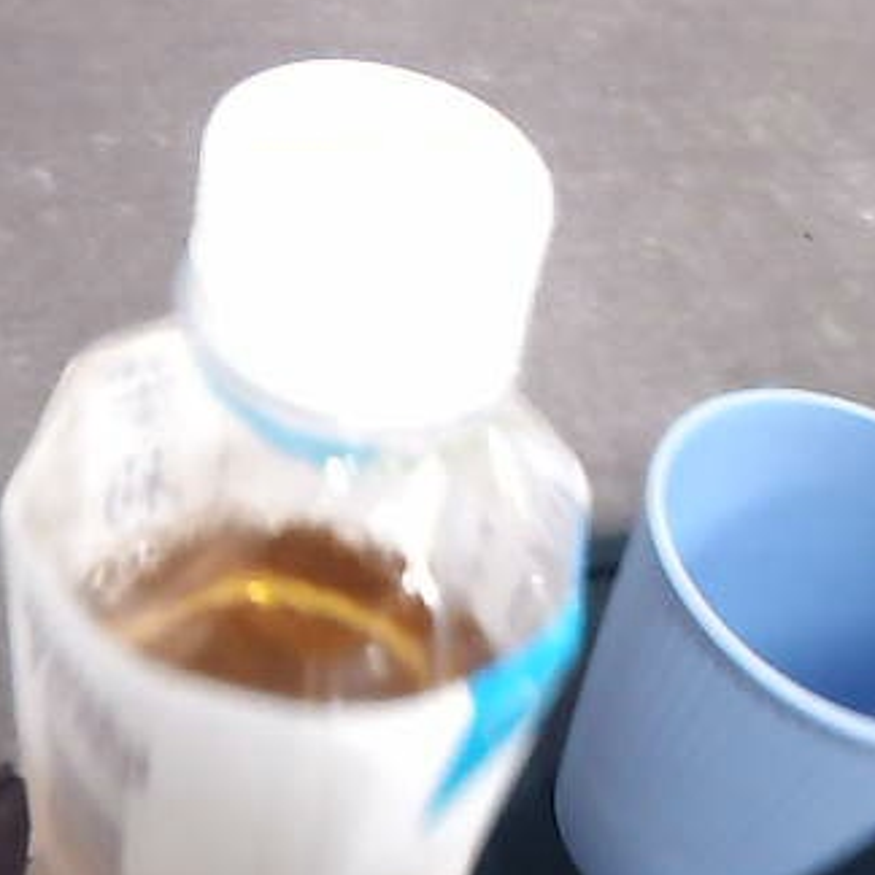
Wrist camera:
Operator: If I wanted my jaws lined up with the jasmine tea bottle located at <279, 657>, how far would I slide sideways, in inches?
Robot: About 0.9 in left.
